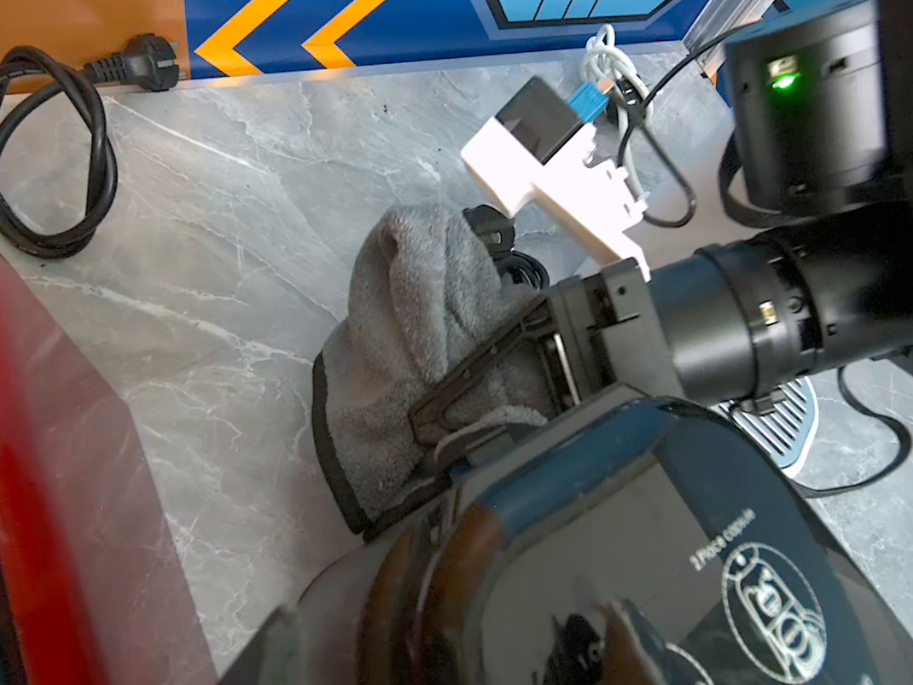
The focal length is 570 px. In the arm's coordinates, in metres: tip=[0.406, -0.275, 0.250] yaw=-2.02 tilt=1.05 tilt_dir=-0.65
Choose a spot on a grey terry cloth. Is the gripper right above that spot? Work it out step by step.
Grey terry cloth: at (416, 320)
Spot straight below the gripper: (455, 633)
Offset right in the image: about 0.014 m, after correcting for the viewing angle (in raw pixels, the point is left of the landing spot)
Offset up in the image: about 0.110 m
Image right, in the arm's axes = (cos(yaw), sin(yaw)) = (cos(-2.02), sin(-2.02)) = (-0.434, -0.901)
Image up, in the arm's axes = (-sin(yaw), cos(yaw)) = (0.901, -0.434)
Move = offset right * image right + offset up * image up = 0.014 * (-0.434, -0.901) + 0.110 * (0.901, -0.434) = (0.093, -0.060) m
Target = tip + move = (0.406, -0.275) + (0.093, -0.060) = (0.499, -0.335) m
Distance to move = sqrt(0.093^2 + (-0.060)^2) = 0.111 m
Lined up (within 0.02 m)? 0.111 >= 0.02, so no
